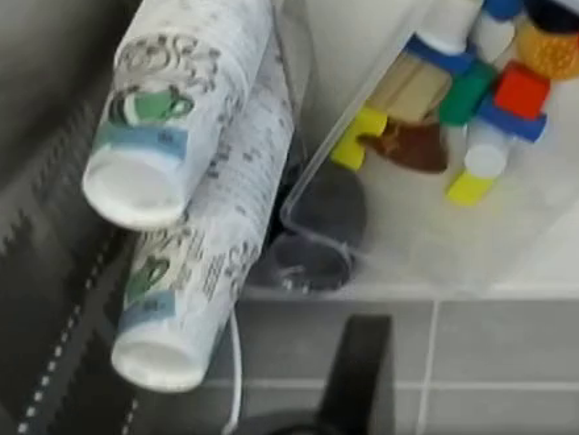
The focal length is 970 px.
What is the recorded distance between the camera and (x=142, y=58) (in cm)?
63.7

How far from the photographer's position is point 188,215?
670mm

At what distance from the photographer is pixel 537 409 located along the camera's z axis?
32.30 inches

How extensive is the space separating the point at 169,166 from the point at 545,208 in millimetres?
446

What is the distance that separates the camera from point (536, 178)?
2.883 feet

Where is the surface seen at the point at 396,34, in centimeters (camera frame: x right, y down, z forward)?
(9.0, -15.2, 80.3)

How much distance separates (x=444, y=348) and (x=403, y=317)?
0.057m

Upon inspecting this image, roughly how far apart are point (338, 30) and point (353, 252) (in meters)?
0.195

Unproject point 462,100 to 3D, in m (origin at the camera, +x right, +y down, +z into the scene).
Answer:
(0.143, -0.097, 0.791)

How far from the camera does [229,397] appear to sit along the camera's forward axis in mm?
865

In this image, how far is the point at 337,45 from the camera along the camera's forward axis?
84.9 cm

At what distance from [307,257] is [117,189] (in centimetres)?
32.8

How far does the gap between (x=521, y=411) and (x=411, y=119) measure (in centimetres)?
27.3

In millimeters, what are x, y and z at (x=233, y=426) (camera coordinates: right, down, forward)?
(-46, 179, 845)

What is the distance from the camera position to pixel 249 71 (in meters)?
0.673

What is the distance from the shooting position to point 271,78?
738 mm

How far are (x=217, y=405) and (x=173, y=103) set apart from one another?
1.115 feet

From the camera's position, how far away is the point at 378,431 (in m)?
0.133
